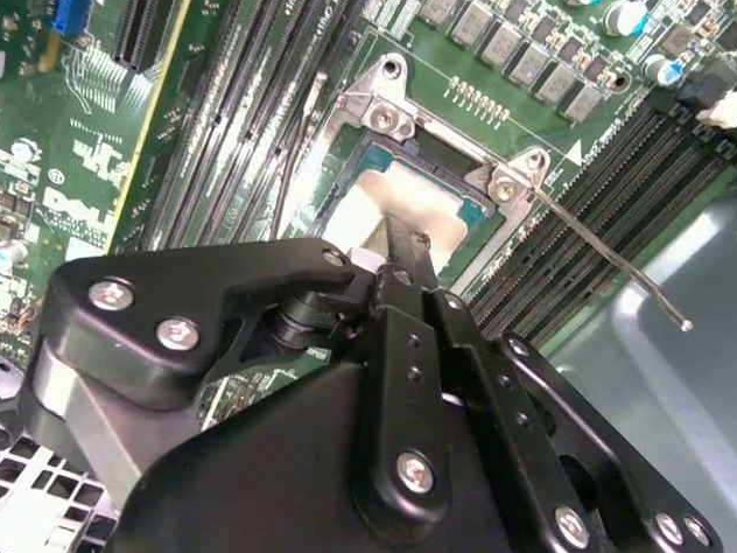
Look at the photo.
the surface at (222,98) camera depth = 0.144 metres.
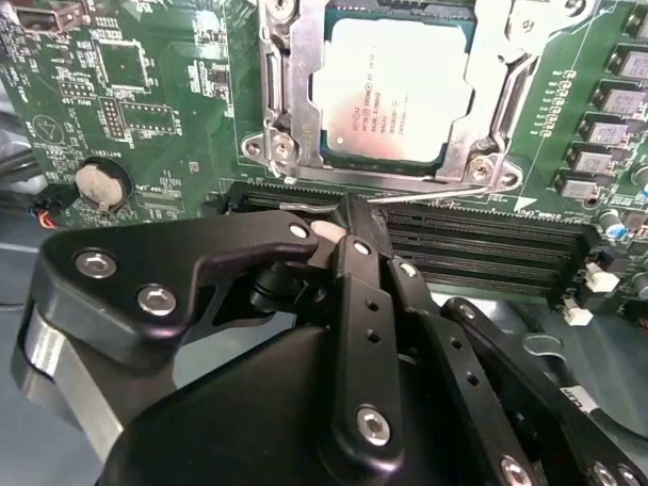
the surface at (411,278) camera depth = 0.123 metres.
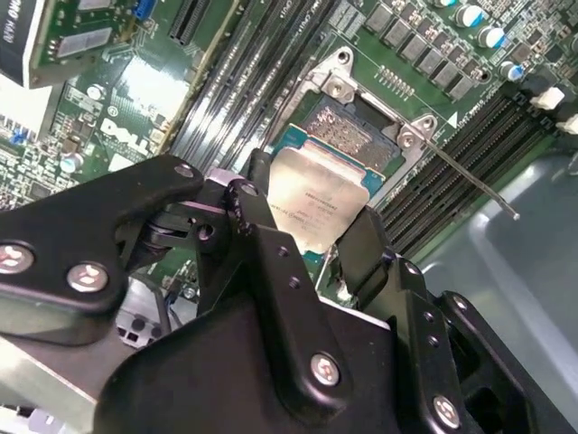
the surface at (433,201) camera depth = 0.209 metres.
